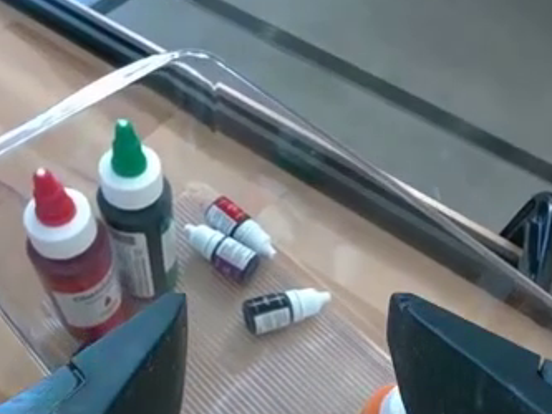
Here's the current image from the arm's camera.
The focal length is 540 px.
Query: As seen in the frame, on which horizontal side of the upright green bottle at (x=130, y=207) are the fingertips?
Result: right
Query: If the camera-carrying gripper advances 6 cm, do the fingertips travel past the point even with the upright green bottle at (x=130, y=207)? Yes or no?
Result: no
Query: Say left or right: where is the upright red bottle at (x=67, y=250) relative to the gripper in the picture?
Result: left
